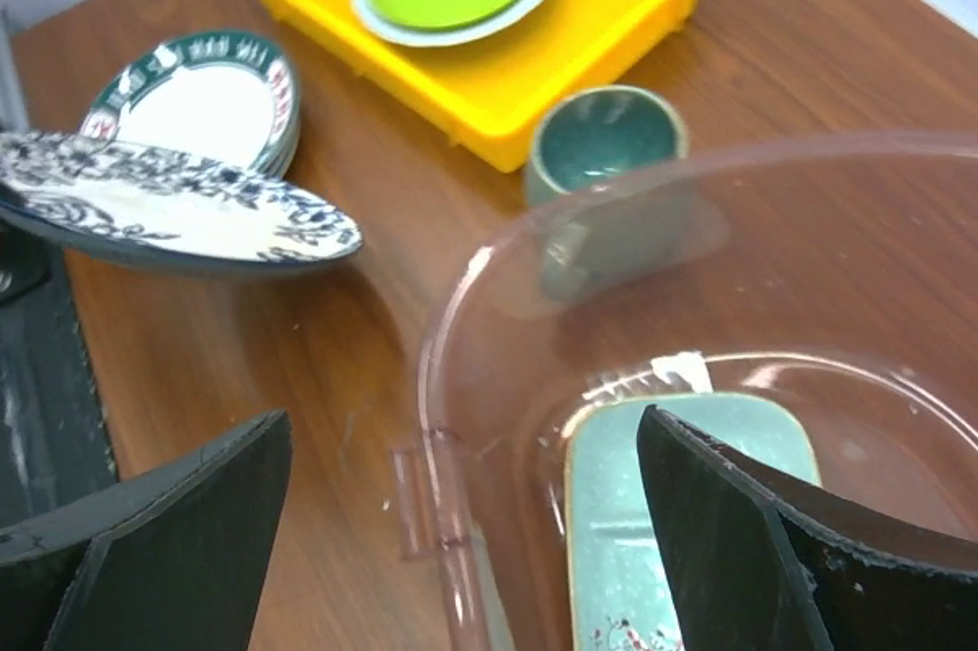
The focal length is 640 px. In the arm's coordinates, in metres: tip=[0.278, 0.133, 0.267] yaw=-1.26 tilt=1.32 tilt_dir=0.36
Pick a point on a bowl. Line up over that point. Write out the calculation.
Bowl: at (812, 283)
Spot straight below the gripper: (537, 559)
Gap right in the picture ≈ 0.159 m
Gap up in the picture ≈ 0.131 m
Picture right, in the arm's axes = (cos(yaw), sin(yaw)) = (cos(-1.26), sin(-1.26)) = (0.306, -0.952)
Picture up, in the arm's axes = (-sin(yaw), cos(yaw)) = (0.952, 0.306)
Move = gap right × picture right + gap up × picture up = 0.159 × (0.306, -0.952) + 0.131 × (0.952, 0.306) = (0.173, -0.111) m
Target = tip + move = (0.278, 0.133) + (0.173, -0.111) = (0.451, 0.022) m
Distance to move = √(0.173² + (-0.111)²) = 0.206 m
Lined up to begin with (within 0.02 m)? 0.206 ≥ 0.02, so no
